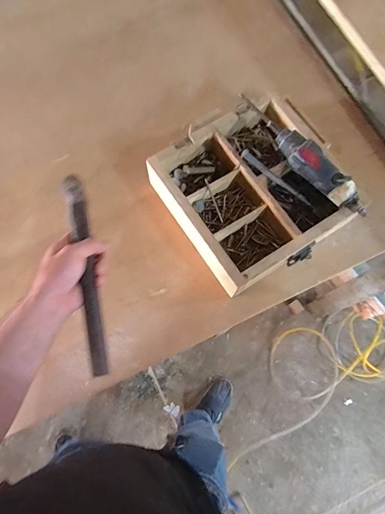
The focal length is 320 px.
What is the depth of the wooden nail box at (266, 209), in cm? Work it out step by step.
Opposite edges: (207, 120), (305, 258)
Actual size ≈ 33.1 cm
Size in pixels = √((305 − 207)² + (258 − 120)²) = 169 px
Depth = focal length × actual size / size in pixels = 320 × 33.1 / 169 = 62.7 cm
